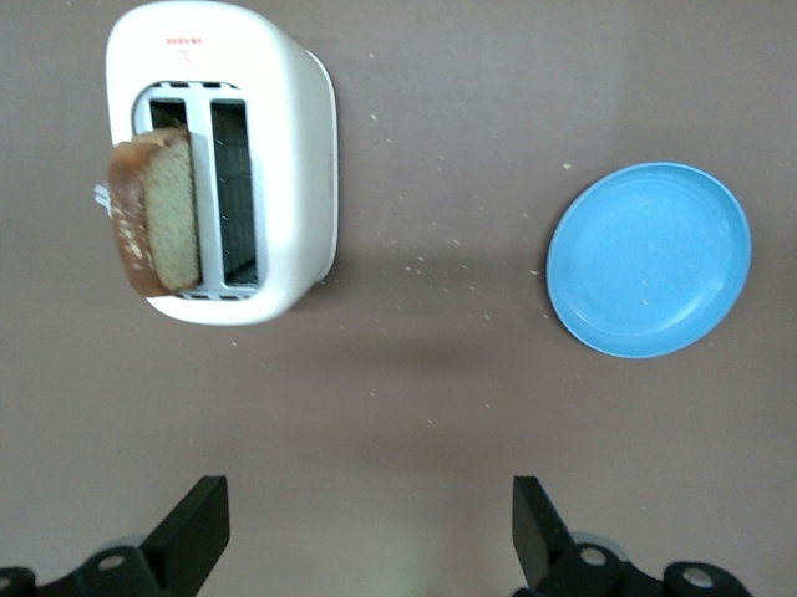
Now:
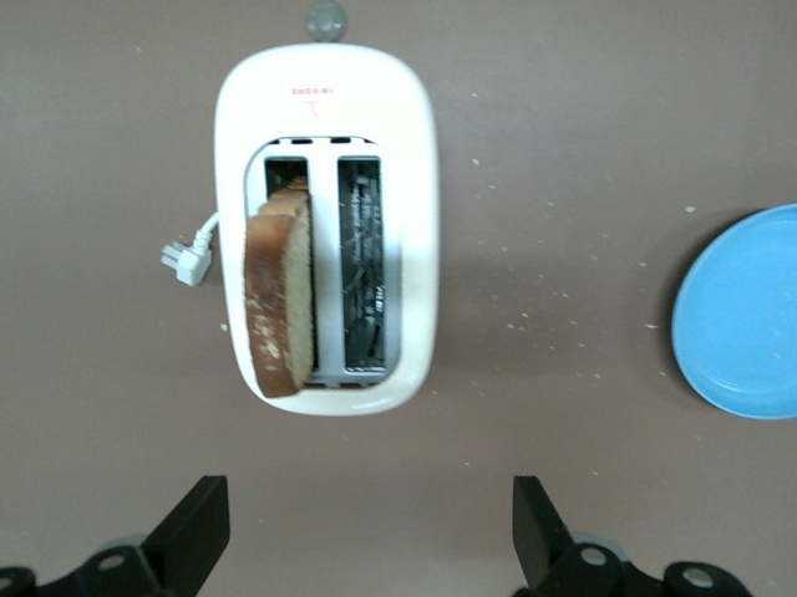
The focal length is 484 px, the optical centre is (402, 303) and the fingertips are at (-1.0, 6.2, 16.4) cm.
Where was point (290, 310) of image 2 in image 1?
[156, 221]
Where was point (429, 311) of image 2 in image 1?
[297, 237]
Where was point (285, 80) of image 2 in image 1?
[161, 30]
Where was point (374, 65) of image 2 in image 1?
[234, 19]
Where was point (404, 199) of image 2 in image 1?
[267, 137]
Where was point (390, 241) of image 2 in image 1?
[256, 174]
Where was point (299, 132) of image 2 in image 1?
[175, 77]
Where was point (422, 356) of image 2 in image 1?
[291, 275]
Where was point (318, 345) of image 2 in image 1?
[201, 263]
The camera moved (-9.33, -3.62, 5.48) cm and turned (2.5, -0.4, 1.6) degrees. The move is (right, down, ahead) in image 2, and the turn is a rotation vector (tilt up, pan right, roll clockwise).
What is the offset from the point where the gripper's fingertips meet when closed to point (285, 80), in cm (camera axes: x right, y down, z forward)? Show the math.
Match in image 1: (161, 30)
Lens distortion: small
With the camera's turn undone = (161, 30) rotated by (-2.5, 0.4, -1.6) degrees = (164, 65)
Shift in x = 164 - 285 = -121 px
Pixels from centre = 164 - 402 = -238 px
Depth = (focal length * move right - pixels from centre * move ahead) / shift = (484 * (-9.33) - (-238) * 5.48) / (-121) = (-4515.72 - (-1304.24)) / (-121) = -3211.48 / (-121) = 26.5 cm
Right of the camera ≈ -6.5 cm
Down from the camera ≈ -12.4 cm
From the fingertips = (right, down, depth) - fingertips = (-6.5, -12.4, 26.5) - (-1.0, 6.2, 16.4) = (-5.5, -18.6, 10.1) cm
Between the fingers? no
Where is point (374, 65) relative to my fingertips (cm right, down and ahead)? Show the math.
Match in image 1: (234, 19)
Lens distortion: small
With the camera's turn undone = (234, 19) rotated by (-2.5, 0.4, -1.6) degrees = (234, 52)
Shift in x = 234 - 374 = -140 px
Pixels from centre = 234 - 402 = -168 px
Depth = (focal length * move right - pixels from centre * move ahead) / shift = (484 * (-9.33) - (-168) * 5.48) / (-140) = (-4515.72 - (-920.64)) / (-140) = -3595.08 / (-140) = 25.7 cm
Right of the camera ≈ -1.5 cm
Down from the camera ≈ -12.8 cm
From the fingertips = (right, down, depth) - fingertips = (-1.5, -12.8, 25.7) - (-1.0, 6.2, 16.4) = (-0.5, -19.0, 9.3) cm
Between the fingers? no
